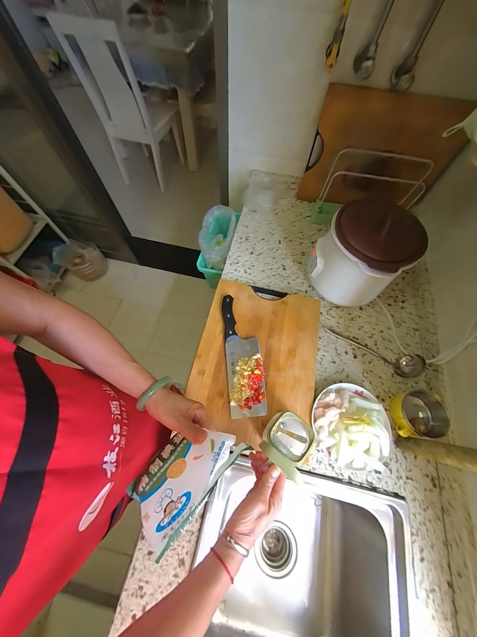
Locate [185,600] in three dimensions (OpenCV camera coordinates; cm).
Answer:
(-6.0, 31.8, 24.2)

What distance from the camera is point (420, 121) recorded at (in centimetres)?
56.5

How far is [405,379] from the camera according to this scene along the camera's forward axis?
1.758 ft

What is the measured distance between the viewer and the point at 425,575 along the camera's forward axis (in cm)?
39.5

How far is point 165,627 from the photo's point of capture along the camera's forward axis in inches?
8.81

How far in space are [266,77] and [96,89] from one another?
1.42 metres

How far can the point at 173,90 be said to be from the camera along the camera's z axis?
1.52 metres

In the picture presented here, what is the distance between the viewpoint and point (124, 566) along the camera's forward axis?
91.3 centimetres

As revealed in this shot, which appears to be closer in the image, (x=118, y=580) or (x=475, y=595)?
(x=475, y=595)

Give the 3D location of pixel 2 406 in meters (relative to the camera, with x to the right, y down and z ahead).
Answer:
(-0.194, 0.072, 0.176)

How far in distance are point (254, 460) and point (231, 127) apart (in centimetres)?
104.4

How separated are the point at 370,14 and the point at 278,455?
79.3cm

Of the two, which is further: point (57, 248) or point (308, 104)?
point (57, 248)

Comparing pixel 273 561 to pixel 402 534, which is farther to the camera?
pixel 273 561

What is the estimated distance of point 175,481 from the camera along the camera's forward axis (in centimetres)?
25.6

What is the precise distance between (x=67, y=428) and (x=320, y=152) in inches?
35.60

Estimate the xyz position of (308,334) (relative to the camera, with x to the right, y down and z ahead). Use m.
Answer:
(0.184, 0.041, 0.564)

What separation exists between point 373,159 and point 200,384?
30.22 inches

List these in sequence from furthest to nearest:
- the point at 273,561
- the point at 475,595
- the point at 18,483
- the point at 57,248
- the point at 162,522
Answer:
the point at 57,248 → the point at 273,561 → the point at 475,595 → the point at 162,522 → the point at 18,483

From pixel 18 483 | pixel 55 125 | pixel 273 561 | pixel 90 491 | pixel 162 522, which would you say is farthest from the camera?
pixel 55 125

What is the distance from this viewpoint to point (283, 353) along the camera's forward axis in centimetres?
53.6

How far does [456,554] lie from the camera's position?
396 mm

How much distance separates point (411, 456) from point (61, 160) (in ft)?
5.27
